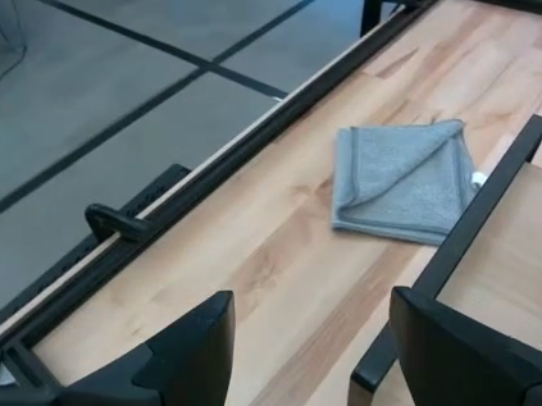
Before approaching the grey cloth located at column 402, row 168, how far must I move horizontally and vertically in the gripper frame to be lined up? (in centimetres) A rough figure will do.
Right 13cm, down 3cm.
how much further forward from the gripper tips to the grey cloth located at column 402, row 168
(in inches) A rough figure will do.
Approx. 14in.
